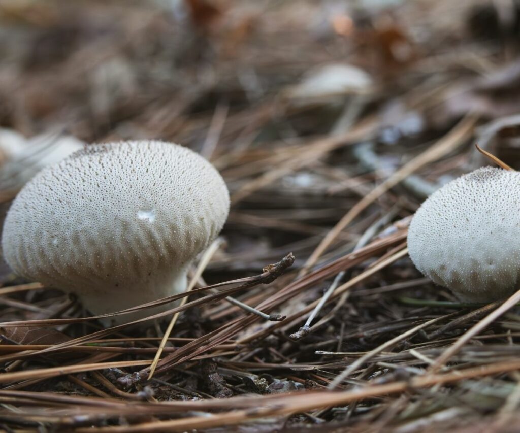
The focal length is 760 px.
Please tell me how long the mushroom base at (x=133, y=299) is. Round it. Write numbers in words. -> Two centimetres.
Compare the depth of the brown pine straw at (x=395, y=179) and the small stick at (x=342, y=274); which is closer to the camera? -> The small stick.
